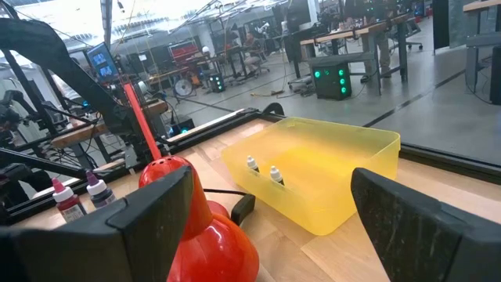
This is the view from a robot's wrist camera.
how much to nudge the hand left or right for the yellow plastic tray @ 315,149
Report lengths in centimetres. Roughly is fine. Positive means left.
=> -12
how much to nudge the hand left or right for the purple-capped bottle @ 102,193
Report lengths in centimetres. Roughly is fine. Positive means left.
=> +26
please estimate depth for the yellow plastic tray @ 315,149
Report lengths in centimetres. Roughly is fine.
=> 51
How far is it, along the gripper's heading, from the fingertips to the purple-capped bottle @ 102,193 in centimetres? Roughly is fine.
=> 28
